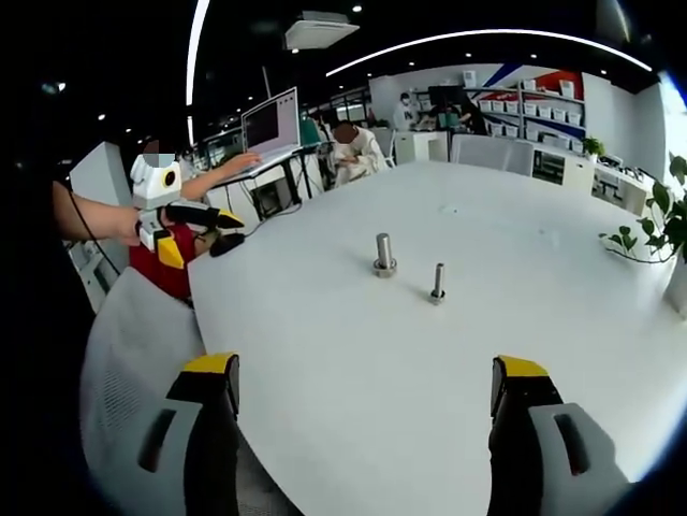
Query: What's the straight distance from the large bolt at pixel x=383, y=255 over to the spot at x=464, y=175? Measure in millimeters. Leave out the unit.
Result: 686
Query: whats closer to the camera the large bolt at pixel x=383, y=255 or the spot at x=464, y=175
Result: large bolt at pixel x=383, y=255
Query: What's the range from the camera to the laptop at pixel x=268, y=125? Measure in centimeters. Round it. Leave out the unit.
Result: 74
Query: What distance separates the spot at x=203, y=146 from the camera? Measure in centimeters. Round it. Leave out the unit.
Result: 392
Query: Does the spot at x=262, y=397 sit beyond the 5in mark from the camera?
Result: Yes.
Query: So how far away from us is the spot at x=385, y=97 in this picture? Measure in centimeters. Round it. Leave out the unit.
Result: 390
